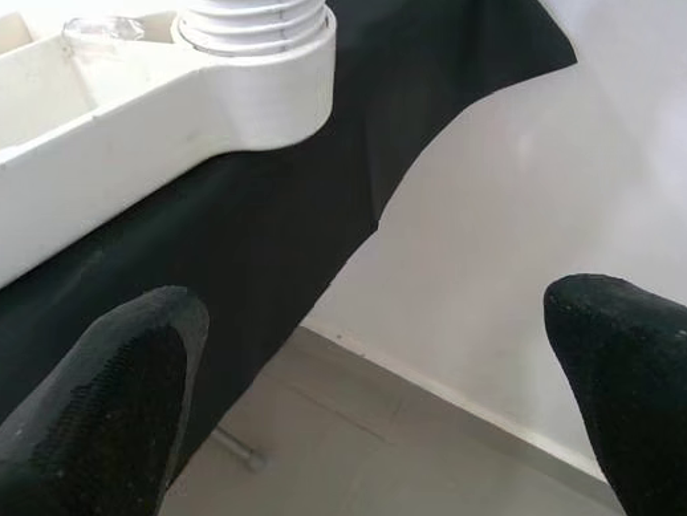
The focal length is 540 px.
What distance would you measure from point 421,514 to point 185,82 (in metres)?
0.789

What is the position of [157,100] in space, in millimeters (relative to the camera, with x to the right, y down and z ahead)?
(-65, -55, 188)

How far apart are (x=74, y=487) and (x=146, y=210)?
16.3 cm

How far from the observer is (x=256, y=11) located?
0.185 metres

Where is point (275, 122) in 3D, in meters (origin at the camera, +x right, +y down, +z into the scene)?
(-0.029, -0.057, 0.227)

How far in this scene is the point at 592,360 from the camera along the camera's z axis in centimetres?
8.9

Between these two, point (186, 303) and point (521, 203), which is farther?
point (521, 203)

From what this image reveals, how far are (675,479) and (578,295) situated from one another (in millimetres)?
32

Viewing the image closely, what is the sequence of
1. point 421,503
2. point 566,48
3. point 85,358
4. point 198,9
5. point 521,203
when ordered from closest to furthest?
1. point 85,358
2. point 198,9
3. point 566,48
4. point 521,203
5. point 421,503

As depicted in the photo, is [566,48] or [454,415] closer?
[566,48]

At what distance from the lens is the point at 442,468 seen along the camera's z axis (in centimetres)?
85.2

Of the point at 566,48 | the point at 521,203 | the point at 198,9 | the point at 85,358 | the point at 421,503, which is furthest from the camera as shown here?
the point at 421,503

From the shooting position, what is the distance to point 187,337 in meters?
0.090

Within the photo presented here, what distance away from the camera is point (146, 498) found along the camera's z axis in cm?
7.8

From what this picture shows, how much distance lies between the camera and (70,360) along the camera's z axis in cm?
7.2

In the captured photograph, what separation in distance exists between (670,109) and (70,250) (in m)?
0.421

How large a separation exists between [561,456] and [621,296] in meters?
0.876

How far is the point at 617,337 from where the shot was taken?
82 mm

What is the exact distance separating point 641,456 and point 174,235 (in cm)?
17.8

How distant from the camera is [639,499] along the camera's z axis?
7.7 centimetres

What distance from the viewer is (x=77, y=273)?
0.617 ft

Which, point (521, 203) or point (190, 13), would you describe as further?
point (521, 203)

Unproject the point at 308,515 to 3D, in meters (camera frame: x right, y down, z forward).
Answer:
(-0.052, 0.383, 0.820)
